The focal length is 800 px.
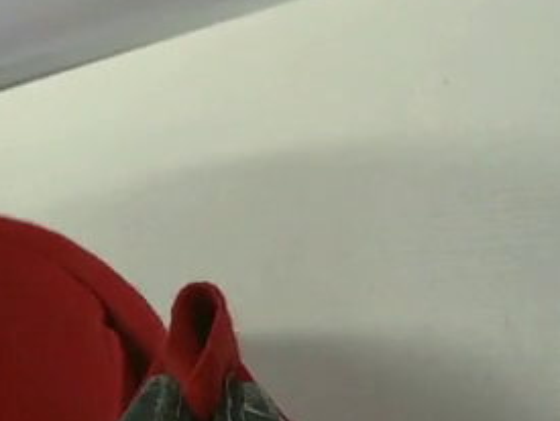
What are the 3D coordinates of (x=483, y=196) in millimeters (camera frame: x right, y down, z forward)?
(111, -7, 454)

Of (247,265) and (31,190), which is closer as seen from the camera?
(247,265)

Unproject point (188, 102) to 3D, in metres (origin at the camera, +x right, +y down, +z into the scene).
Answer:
(-0.069, -0.080, 0.602)

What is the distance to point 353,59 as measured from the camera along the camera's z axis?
53.3 cm

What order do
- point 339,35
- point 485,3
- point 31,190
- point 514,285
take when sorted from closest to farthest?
point 514,285, point 485,3, point 339,35, point 31,190

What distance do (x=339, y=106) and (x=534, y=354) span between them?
0.664 ft

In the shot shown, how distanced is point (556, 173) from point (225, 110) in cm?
23.9

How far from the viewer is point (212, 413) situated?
11.9 cm

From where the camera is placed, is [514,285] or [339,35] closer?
[514,285]

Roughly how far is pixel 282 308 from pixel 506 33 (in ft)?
0.68

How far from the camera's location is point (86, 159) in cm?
64.4

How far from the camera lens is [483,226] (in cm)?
44.8

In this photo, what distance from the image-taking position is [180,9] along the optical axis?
2.123ft

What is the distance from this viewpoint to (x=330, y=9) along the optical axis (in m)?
0.56

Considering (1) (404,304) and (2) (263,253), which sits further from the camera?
(2) (263,253)

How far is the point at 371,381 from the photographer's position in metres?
0.45

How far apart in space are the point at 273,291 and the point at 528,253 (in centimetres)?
15.6

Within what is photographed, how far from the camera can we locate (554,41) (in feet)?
1.52

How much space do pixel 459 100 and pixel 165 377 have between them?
0.38m

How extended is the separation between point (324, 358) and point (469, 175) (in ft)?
0.44

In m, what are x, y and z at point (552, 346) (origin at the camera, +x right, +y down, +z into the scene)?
(0.135, 0.068, 0.407)

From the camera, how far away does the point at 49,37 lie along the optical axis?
71.0 centimetres

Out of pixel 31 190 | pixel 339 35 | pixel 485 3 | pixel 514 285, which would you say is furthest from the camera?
pixel 31 190
